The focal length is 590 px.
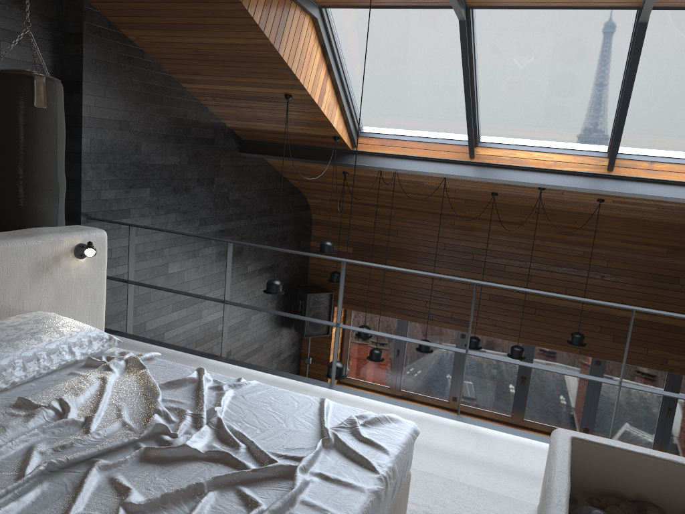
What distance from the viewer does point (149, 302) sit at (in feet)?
19.3

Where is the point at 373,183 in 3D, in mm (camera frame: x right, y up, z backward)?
(395, 915, -7536)

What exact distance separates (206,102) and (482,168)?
292 cm

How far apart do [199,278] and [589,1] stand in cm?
460

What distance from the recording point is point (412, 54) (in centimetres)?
547

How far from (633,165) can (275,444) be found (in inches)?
190

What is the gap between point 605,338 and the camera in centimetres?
787

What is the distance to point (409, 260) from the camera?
873 centimetres

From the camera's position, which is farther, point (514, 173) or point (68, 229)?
point (514, 173)

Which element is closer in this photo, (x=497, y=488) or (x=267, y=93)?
(x=497, y=488)

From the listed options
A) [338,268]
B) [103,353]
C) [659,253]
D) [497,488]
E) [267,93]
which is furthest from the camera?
[338,268]

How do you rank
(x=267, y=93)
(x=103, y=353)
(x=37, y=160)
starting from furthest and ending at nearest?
(x=267, y=93)
(x=37, y=160)
(x=103, y=353)

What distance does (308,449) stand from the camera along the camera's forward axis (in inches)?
81.8

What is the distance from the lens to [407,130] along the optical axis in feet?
20.9

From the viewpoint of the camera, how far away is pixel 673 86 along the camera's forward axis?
4891 mm

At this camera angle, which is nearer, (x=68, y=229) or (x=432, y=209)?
(x=68, y=229)

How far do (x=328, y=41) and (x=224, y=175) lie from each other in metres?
2.05

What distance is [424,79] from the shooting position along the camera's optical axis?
5676 millimetres

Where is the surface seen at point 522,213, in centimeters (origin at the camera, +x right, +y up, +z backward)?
(222, 53, -734)

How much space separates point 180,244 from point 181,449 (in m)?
4.47

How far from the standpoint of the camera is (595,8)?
174 inches

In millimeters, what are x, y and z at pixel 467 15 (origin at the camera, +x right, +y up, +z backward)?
(1015, 1948, -4803)

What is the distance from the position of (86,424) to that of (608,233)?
22.2ft
